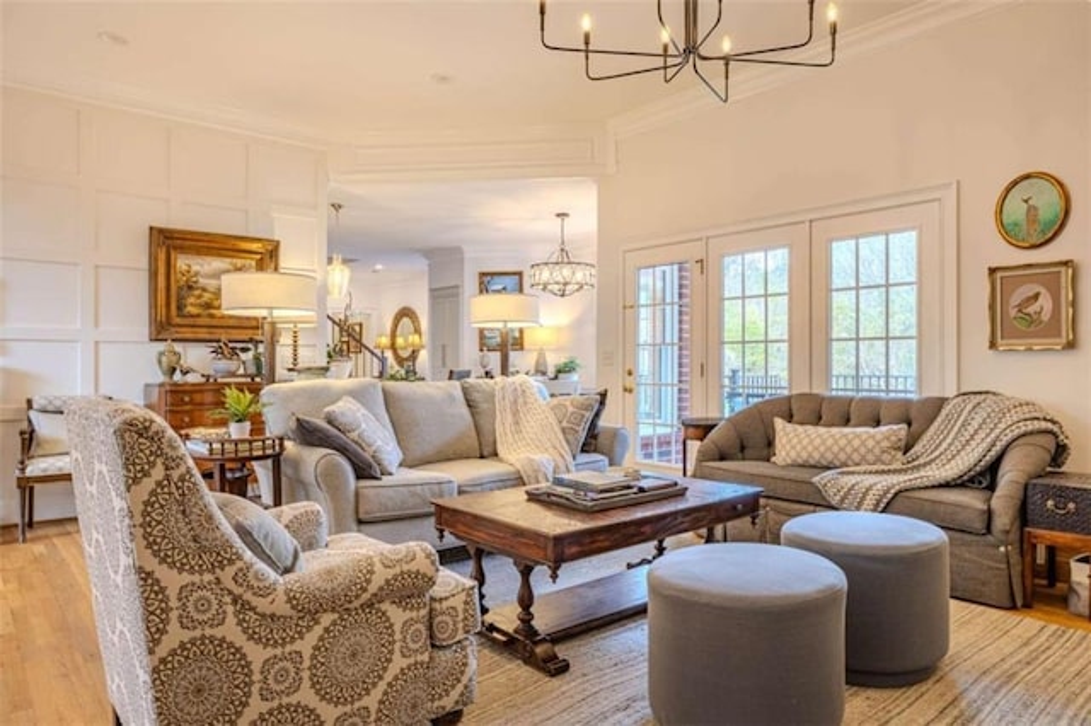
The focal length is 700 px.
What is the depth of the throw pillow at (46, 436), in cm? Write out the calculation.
Opposite edges: (48, 412), (48, 456)
Real span ≈ 28.8 cm
Span in pixels = 456 − 412 = 44 px
Depth = focal length × real span ÷ span in pixels = 700 × 28.8 ÷ 44 = 458.2 cm
